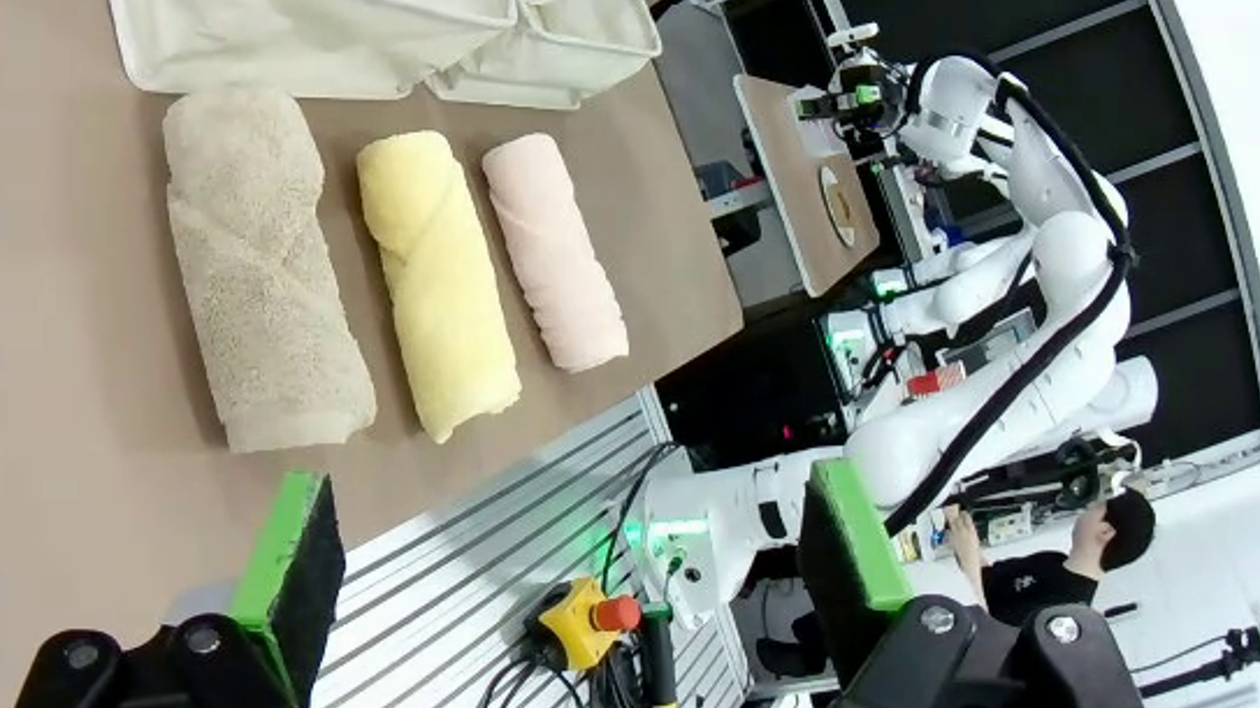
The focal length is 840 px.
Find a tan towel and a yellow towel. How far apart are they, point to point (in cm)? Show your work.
Tan towel: at (286, 367), depth ≈ 42.2 cm
Yellow towel: at (414, 191), depth ≈ 58.6 cm
Offset across the image ≈ 11.1 cm
Depth offset = 58.6 - 42.2 = 16.4 cm
Total distance = √(offset across the image² + depth offset²) = √(11.1² + 16.4²) = 19.8 cm
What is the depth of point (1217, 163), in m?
3.359
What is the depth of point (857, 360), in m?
2.041
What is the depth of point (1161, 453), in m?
3.664
